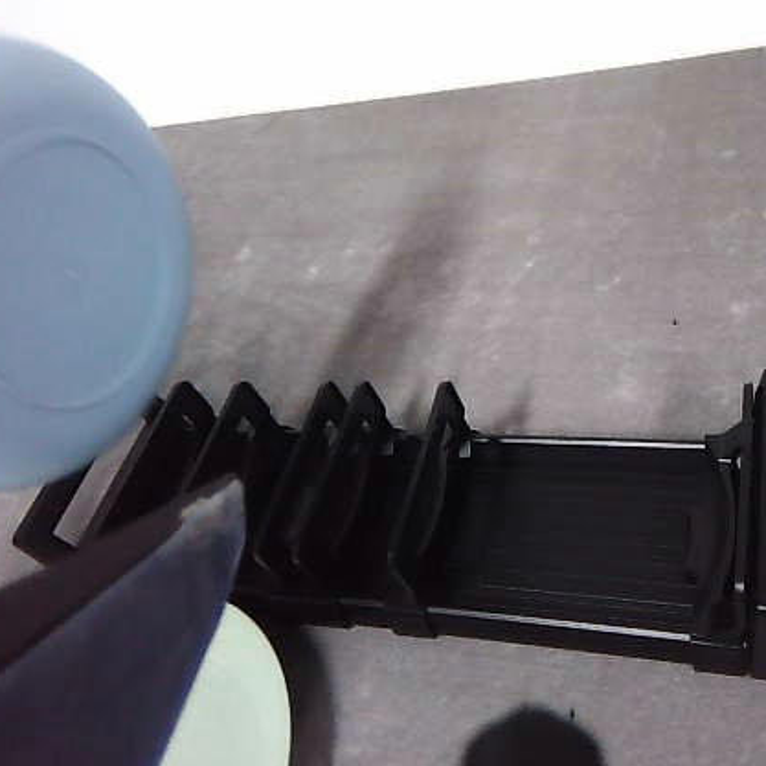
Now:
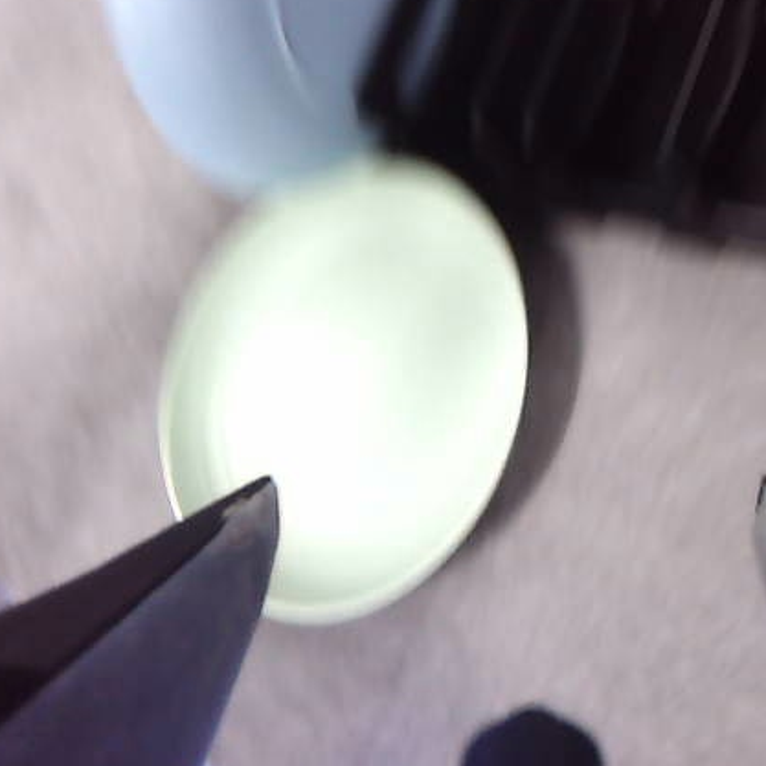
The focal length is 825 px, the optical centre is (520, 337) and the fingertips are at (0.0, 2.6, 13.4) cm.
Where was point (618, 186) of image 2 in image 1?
[357, 602]
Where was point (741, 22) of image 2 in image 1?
[437, 477]
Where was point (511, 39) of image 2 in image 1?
[282, 496]
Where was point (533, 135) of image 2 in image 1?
[298, 562]
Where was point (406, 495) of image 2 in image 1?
out of view
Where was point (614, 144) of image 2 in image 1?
[355, 570]
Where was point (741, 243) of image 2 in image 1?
[446, 634]
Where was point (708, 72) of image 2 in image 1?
[413, 516]
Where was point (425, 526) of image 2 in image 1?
out of view
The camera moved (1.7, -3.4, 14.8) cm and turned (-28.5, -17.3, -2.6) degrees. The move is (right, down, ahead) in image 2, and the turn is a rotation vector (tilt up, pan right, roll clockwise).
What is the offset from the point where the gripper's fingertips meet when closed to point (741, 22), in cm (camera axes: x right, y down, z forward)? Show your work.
In image 1: (437, 477)
Lens distortion: too large to triangulate
Depth by eye: about 29.4 cm
Right of the camera = (x - centre x) * depth / focal length = (741 - 520) * 29.4 / 825 = 7.9 cm
Down from the camera = (y - centre y) * depth / focal length = (22 - 337) * 29.4 / 825 = -11.2 cm
Offset = (right, down, depth) - fingertips = (7.9, -11.2, 29.4) - (0.0, 2.6, 13.4) = (7.9, -13.8, 16.0) cm
Between the fingers? no
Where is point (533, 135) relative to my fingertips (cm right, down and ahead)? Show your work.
In image 1: (298, 562)
Lens distortion: small, but there's too little parallax to triangulate reliably
Depth by eye: about 29.5 cm
Right of the camera = (x - centre x) * depth / focal length = (533 - 520) * 29.5 / 825 = 0.5 cm
Down from the camera = (y - centre y) * depth / focal length = (135 - 337) * 29.5 / 825 = -7.2 cm
Offset = (right, down, depth) - fingertips = (0.5, -7.2, 29.5) - (0.0, 2.6, 13.4) = (0.5, -9.8, 16.1) cm
Between the fingers? no
